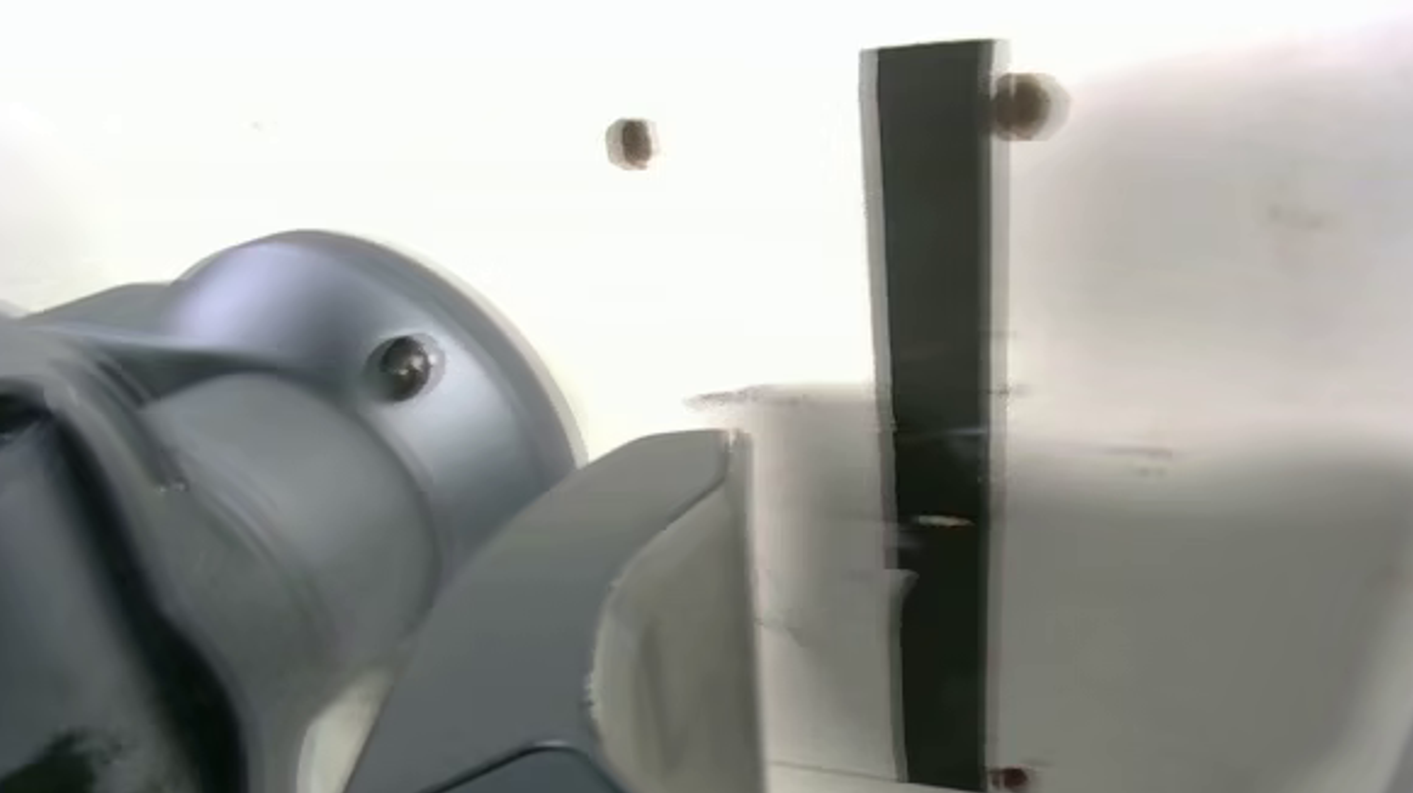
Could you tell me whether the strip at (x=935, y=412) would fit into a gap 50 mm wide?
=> yep
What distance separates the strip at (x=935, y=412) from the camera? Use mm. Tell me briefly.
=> 170 mm, roughly.
